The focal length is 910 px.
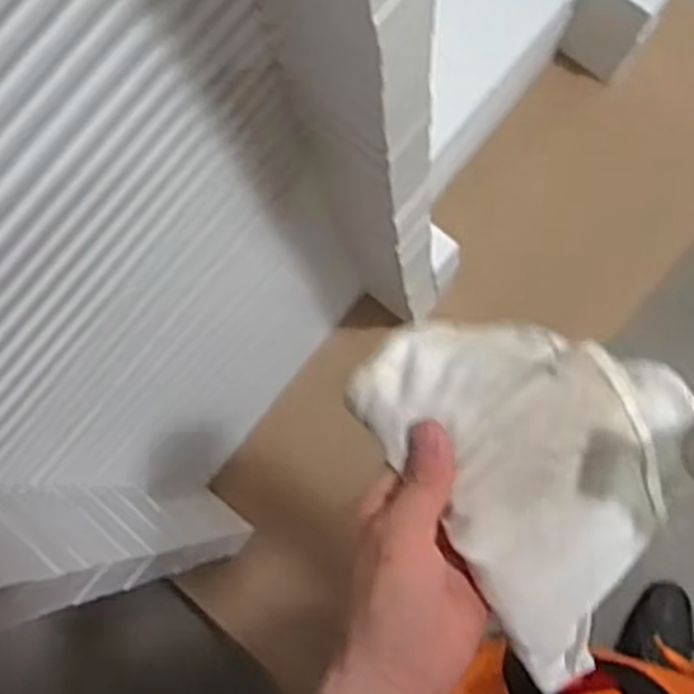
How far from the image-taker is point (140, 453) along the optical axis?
1.012 metres

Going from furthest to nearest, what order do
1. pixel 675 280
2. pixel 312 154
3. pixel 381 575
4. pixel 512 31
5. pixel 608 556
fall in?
pixel 675 280 → pixel 512 31 → pixel 312 154 → pixel 608 556 → pixel 381 575

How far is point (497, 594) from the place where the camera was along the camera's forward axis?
1.346ft

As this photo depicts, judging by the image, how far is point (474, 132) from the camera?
1219mm

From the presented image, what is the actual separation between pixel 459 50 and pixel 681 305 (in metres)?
0.474

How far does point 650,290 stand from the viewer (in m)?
1.277

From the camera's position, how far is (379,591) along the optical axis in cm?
38.2

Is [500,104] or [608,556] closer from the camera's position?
[608,556]

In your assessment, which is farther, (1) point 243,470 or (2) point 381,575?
(1) point 243,470

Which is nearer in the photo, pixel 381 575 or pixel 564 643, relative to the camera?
pixel 381 575

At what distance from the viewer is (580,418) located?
412 mm

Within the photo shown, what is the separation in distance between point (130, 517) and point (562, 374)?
1.882 feet

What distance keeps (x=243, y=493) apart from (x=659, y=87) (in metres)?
0.782

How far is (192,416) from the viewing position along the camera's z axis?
1.093 meters

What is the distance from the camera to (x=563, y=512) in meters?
0.414

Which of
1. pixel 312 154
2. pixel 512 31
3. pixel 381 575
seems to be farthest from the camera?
pixel 512 31

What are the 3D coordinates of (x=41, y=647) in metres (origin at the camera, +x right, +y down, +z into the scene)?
(-0.462, 0.455, 1.359)

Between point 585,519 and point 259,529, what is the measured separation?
87.5 centimetres

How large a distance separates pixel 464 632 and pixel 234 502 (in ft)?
2.803

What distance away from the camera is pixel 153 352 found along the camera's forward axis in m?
0.942

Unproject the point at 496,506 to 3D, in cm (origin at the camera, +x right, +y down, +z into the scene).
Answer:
(6.7, 7.2, 40.7)

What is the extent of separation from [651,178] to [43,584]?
970 mm

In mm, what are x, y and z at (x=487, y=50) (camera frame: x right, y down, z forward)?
(178, -376, 1167)
